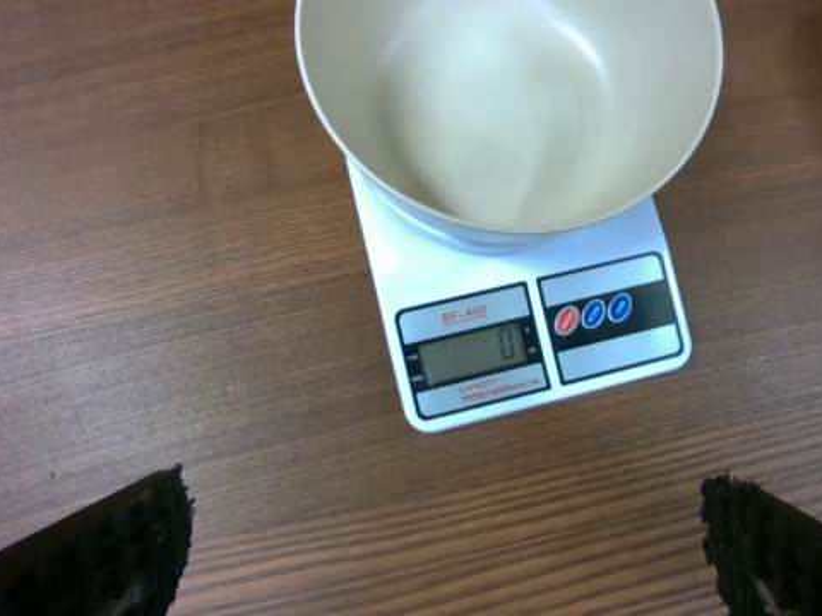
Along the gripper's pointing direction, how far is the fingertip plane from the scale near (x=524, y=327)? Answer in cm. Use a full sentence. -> Looking down the gripper's axis, the fingertips are behind the scale near (x=524, y=327) by 17.5 cm.
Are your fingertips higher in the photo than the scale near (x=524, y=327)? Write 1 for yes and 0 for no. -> 0.
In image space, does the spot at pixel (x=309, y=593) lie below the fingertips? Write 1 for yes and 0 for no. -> 1.
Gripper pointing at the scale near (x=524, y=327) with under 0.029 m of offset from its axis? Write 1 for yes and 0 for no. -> 0
